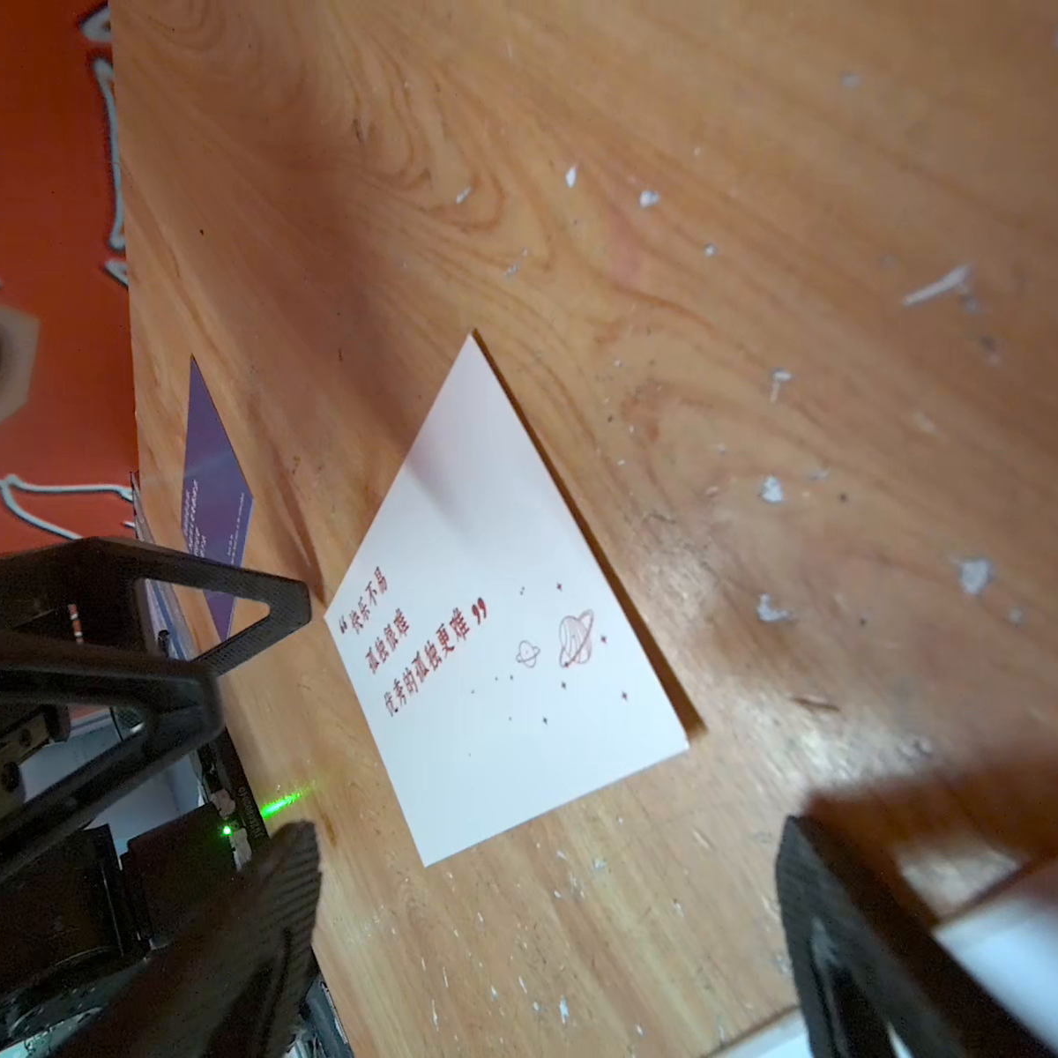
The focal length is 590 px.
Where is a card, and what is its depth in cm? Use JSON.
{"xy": [508, 689], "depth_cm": 15.3}
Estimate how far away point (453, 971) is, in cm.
20.6
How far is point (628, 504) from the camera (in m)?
0.115
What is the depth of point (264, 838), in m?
0.379
